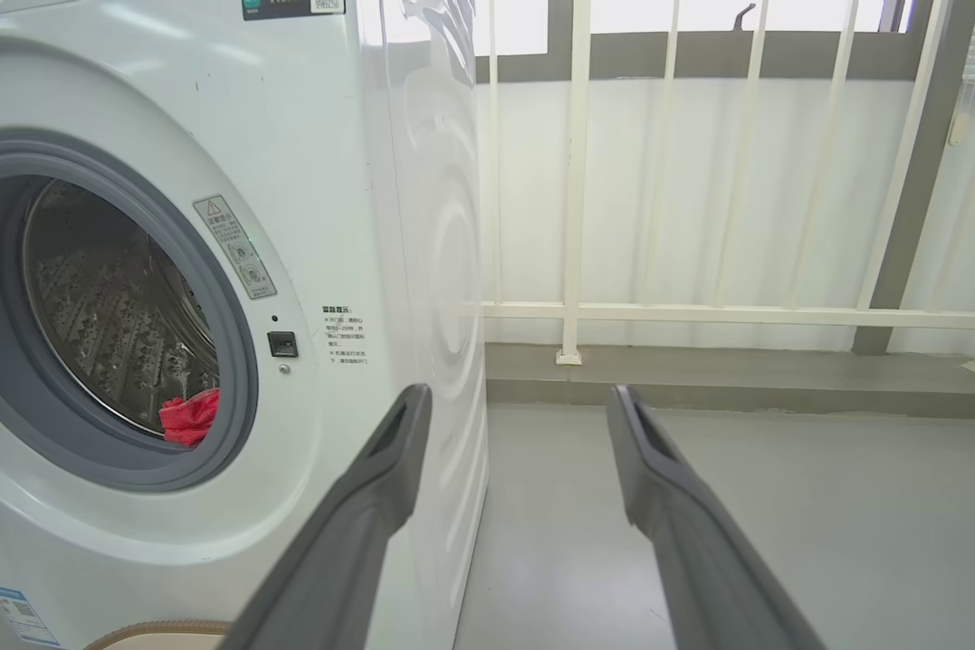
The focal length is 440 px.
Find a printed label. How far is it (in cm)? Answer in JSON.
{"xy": [213, 209], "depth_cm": 32.0}
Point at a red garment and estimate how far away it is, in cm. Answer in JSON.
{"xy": [185, 415], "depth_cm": 45.9}
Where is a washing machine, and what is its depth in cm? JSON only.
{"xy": [201, 155], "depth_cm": 30.3}
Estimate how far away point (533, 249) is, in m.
1.130
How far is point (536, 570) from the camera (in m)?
0.670
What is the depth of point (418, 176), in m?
0.371
